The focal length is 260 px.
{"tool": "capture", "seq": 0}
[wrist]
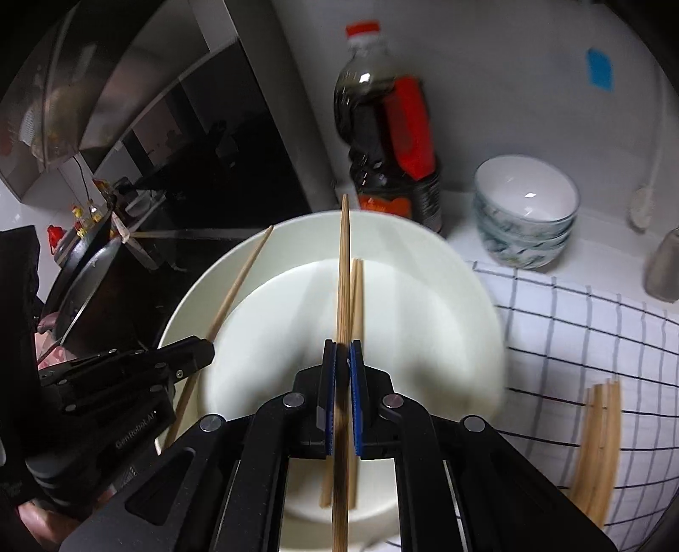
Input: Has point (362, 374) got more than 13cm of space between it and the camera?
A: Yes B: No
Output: B
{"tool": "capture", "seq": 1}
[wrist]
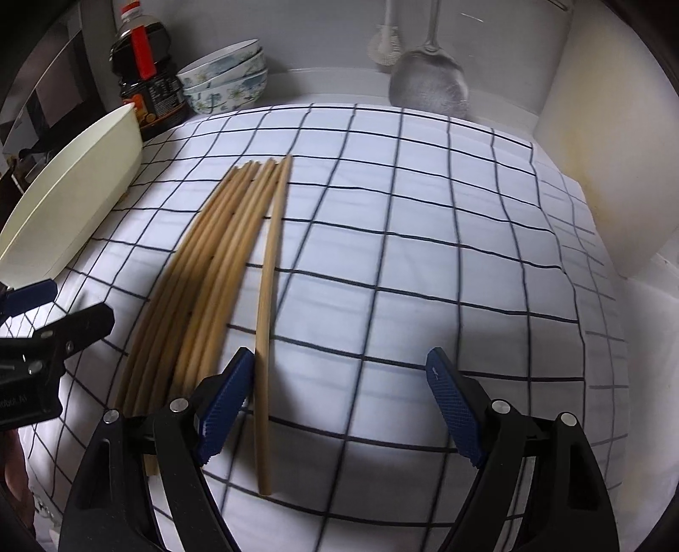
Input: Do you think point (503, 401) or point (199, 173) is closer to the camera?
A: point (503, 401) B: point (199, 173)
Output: A
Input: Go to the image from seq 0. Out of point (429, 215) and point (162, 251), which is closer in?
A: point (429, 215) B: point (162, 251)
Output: A
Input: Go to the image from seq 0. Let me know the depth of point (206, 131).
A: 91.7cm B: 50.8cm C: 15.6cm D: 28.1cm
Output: D
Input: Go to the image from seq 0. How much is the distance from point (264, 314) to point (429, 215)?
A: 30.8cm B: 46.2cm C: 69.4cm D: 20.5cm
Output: D
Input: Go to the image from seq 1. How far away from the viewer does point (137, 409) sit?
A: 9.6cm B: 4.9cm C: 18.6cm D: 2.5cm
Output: A
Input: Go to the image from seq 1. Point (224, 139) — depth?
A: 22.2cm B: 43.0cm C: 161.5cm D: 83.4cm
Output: A
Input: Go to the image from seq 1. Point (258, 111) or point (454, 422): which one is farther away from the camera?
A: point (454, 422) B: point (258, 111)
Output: B
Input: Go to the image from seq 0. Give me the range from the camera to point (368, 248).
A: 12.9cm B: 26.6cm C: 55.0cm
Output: B
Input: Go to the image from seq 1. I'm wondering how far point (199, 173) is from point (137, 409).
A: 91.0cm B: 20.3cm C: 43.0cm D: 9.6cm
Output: B
